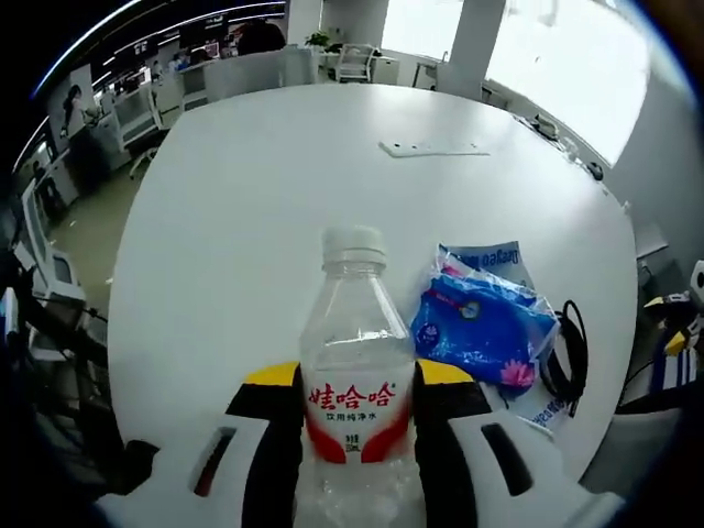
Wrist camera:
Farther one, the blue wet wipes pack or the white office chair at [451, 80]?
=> That would be the white office chair.
